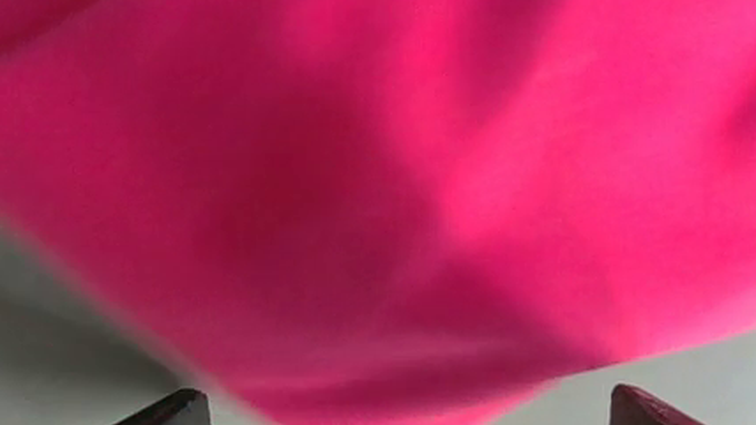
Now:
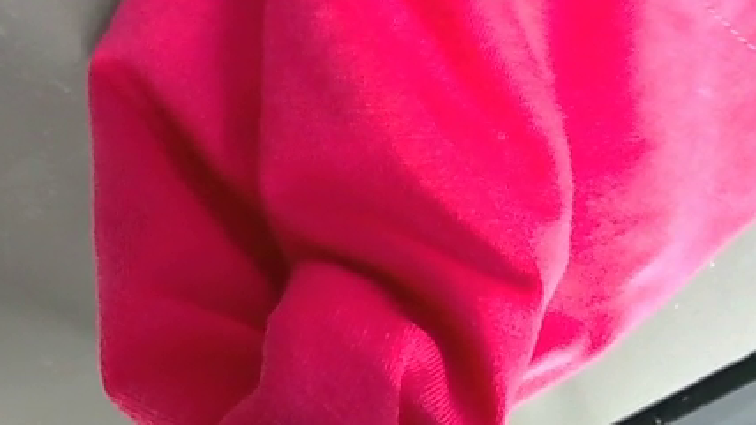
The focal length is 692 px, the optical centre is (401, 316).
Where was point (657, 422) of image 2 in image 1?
out of view
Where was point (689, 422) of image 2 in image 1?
out of view
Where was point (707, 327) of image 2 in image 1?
out of view
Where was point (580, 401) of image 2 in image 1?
out of view
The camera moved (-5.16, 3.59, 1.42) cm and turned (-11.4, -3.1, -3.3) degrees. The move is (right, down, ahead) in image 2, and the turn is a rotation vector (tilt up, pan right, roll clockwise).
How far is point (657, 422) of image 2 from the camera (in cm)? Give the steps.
Match in image 1: out of view, so can't triangulate
Depth by eye ≈ 37.6 cm
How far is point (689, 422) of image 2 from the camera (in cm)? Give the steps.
Match in image 1: out of view, so can't triangulate
Depth by eye ≈ 38.1 cm
